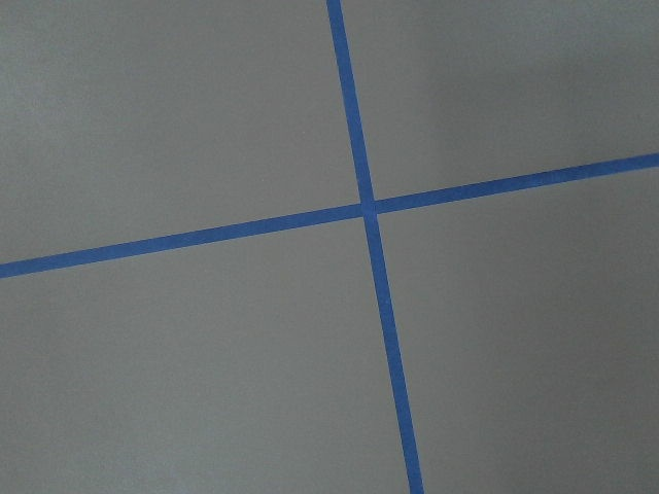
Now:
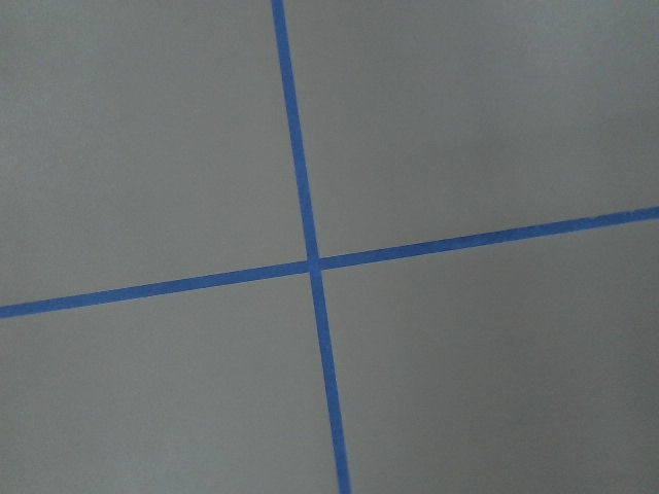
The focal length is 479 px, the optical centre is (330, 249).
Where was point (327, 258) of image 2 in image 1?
[384, 201]
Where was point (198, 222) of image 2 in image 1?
[234, 161]
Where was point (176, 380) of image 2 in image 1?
[214, 341]
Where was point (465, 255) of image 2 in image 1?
[542, 194]
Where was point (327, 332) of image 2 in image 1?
[385, 285]
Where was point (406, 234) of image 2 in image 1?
[474, 170]
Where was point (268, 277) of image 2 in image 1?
[316, 223]
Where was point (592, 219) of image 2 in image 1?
out of view
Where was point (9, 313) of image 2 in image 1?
[20, 269]
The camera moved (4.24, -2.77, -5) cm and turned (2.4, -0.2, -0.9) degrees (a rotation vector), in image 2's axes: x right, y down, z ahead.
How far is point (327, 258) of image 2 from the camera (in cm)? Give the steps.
Match in image 1: (384, 201)
Lens distortion: small
With the camera's turn undone = (384, 201) rotated by (-2.4, 0.2, 0.9) degrees = (386, 222)
Parallax in x = 386 - 327 = 59 px
Pixels from centre = 386 - 330 = 56 px
Depth = (focal length × move right - pixels from centre × move ahead) / parallax = (479 × 4.24 - 56 × (-5)) / 59 = (2030.96 - (-280)) / 59 = 2310.96 / 59 = 39.2 cm
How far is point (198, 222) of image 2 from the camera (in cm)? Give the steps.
Match in image 1: (234, 161)
Lens distortion: small
With the camera's turn undone = (234, 161) rotated by (-2.4, 0.2, 0.9) degrees = (238, 180)
Parallax in y = 180 - 222 = -42 px
Pixels from centre = 180 - 249 = -69 px
Depth = (focal length × move down - pixels from centre × move ahead) / parallax = (479 × (-2.77) - (-69) × (-5)) / (-42) = (-1326.83 - 345) / (-42) = -1671.83 / (-42) = 39.8 cm
